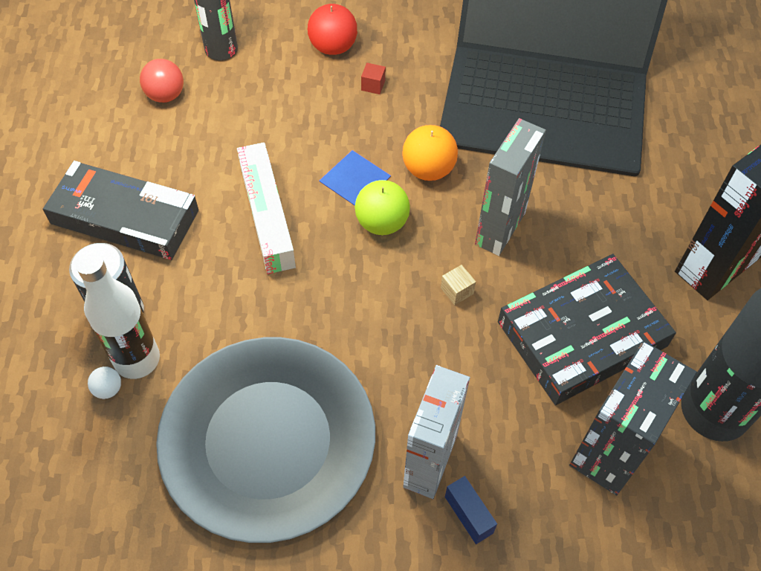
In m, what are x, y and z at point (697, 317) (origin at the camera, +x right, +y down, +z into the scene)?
(0.425, 0.042, 1.209)

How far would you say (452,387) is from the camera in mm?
966

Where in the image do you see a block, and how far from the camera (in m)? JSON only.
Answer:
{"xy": [470, 510], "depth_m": 1.031}

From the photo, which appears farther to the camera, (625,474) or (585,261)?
(585,261)

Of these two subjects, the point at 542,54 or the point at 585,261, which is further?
the point at 542,54

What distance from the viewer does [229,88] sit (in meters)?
1.412

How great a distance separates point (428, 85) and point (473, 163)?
0.167m

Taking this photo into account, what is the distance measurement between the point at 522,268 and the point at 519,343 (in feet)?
0.428

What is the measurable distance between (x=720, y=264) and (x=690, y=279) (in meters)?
0.072

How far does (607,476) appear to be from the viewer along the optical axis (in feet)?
3.473

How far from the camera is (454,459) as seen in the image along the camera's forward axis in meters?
1.103

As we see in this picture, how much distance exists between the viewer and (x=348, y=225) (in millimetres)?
1280

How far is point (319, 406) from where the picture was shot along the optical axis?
44.60 inches

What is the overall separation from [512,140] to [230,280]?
0.422 metres

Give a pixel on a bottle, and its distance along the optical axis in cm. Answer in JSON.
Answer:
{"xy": [117, 319], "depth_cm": 103.3}

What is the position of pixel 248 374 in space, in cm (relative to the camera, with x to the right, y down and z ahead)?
(-16.8, 11.3, 115.0)

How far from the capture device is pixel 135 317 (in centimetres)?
105.7

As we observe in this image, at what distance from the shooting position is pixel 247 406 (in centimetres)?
113.2

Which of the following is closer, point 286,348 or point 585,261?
point 286,348
